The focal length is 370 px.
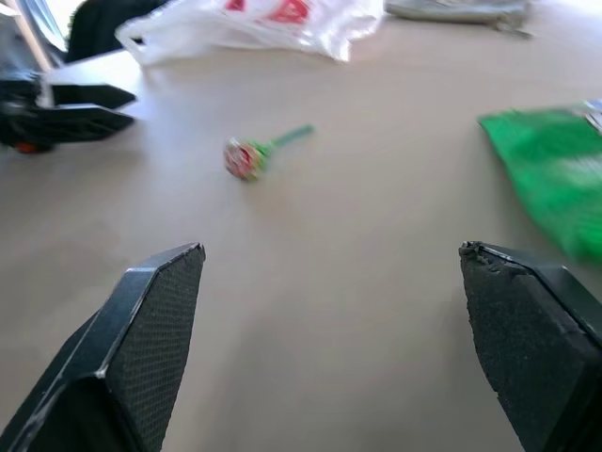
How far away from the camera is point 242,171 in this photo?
222 mm

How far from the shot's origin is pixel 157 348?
0.230ft

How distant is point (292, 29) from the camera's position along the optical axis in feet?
1.55

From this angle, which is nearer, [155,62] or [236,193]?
[236,193]

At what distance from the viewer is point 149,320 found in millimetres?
68

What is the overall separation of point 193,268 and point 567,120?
18.9 cm

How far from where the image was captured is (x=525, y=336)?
0.07 metres

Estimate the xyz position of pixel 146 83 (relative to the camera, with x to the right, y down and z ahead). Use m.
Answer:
(-0.187, -0.178, 0.459)

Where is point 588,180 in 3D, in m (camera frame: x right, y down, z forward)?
(0.111, -0.017, 0.139)

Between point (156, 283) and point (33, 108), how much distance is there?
0.30 meters

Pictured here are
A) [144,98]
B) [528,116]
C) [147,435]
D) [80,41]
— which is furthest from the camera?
[80,41]

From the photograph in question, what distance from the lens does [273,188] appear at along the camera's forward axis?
0.21 metres

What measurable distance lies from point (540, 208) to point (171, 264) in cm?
14.1

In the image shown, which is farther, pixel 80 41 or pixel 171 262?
pixel 80 41

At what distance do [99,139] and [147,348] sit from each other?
0.31m

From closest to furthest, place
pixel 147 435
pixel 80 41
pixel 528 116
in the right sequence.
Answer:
pixel 147 435 → pixel 528 116 → pixel 80 41

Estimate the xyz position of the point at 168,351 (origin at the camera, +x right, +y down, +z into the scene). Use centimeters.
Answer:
(-2.6, 2.6, 7.5)

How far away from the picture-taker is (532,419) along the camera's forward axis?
66 mm

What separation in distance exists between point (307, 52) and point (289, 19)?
3.26 inches

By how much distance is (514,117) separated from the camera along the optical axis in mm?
208

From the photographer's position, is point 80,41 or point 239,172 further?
point 80,41

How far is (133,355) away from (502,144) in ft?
0.65

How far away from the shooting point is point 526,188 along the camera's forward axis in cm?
15.9
